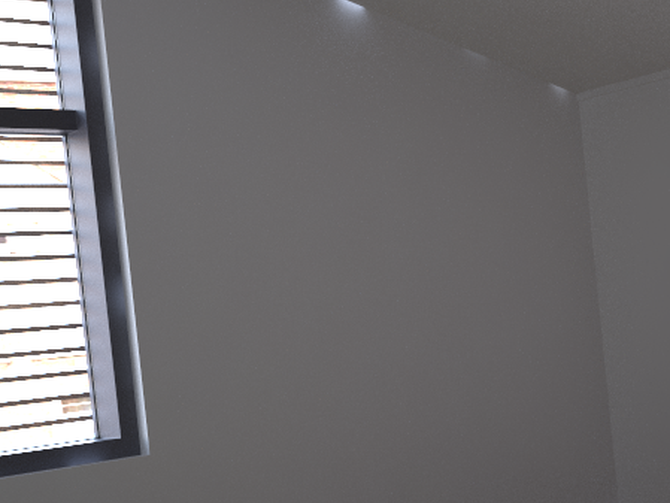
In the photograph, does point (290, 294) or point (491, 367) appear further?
point (491, 367)

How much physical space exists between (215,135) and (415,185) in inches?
32.9

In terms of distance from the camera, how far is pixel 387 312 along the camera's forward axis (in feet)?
14.9

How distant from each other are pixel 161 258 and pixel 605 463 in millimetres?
2124

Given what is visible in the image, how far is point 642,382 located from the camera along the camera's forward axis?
5.08 metres

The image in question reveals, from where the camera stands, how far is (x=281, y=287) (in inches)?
169

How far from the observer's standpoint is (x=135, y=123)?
403 centimetres

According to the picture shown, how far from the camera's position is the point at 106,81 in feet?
13.2

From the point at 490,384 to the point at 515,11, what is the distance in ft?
4.37

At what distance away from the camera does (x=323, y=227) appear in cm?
443

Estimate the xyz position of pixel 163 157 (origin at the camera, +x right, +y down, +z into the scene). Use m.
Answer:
(-0.51, -0.28, 4.08)

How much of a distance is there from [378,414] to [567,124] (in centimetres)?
152

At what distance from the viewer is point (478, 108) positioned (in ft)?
16.2

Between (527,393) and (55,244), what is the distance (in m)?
1.89

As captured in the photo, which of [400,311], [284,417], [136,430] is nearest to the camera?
[136,430]

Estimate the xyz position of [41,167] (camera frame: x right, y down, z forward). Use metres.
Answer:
(-0.86, -0.24, 4.02)

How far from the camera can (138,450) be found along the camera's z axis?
396cm

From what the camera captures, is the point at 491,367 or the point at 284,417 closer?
the point at 284,417

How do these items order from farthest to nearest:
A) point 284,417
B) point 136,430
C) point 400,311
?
point 400,311, point 284,417, point 136,430

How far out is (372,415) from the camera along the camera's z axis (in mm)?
4460

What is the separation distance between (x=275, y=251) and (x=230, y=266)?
0.18 meters

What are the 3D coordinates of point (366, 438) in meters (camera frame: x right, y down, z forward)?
(0.11, 0.63, 4.43)

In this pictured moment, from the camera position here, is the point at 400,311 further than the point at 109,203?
Yes
